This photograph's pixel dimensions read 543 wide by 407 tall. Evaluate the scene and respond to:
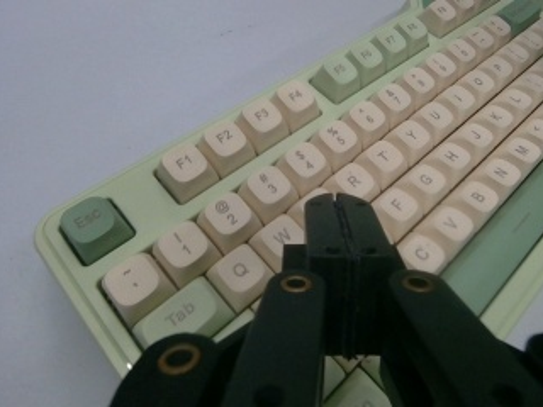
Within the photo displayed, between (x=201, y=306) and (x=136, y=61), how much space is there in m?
0.18

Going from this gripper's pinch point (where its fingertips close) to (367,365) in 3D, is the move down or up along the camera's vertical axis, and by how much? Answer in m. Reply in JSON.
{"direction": "down", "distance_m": 0.041}

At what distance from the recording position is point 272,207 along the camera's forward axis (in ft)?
0.45

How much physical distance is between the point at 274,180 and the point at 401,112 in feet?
0.23

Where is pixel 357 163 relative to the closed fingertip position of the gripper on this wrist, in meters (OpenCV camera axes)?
(0.018, -0.023, 0.041)

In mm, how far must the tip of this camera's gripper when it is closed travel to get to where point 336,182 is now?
36

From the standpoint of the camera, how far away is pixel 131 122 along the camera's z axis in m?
0.20

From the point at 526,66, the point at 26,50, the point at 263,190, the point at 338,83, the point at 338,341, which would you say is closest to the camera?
the point at 338,341

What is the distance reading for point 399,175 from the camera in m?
0.15

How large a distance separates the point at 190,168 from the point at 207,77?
10.7 cm

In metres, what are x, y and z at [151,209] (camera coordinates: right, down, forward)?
(-0.044, 0.002, 0.140)

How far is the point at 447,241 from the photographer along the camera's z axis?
0.431ft

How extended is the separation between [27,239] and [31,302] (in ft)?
0.10

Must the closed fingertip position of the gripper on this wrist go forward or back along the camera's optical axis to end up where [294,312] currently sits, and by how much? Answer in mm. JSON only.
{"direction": "back", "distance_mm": 48}

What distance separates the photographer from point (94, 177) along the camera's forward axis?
0.604 feet

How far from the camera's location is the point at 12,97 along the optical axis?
21.4 centimetres

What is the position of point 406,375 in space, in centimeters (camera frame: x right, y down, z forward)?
(2.4, 3.1, 6.4)

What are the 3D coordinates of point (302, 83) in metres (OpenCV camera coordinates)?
(0.014, -0.054, 0.164)

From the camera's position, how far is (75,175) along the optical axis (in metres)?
0.18

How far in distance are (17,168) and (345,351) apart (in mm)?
185

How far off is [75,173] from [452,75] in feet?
0.64

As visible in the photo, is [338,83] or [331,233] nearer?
[331,233]

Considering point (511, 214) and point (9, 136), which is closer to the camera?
point (511, 214)

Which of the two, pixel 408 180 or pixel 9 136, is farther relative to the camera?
pixel 9 136

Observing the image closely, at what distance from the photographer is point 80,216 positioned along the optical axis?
0.13 m

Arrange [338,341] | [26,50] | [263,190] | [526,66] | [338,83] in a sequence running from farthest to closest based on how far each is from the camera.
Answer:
[26,50] > [526,66] > [338,83] > [263,190] > [338,341]

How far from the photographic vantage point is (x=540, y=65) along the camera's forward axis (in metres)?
0.19
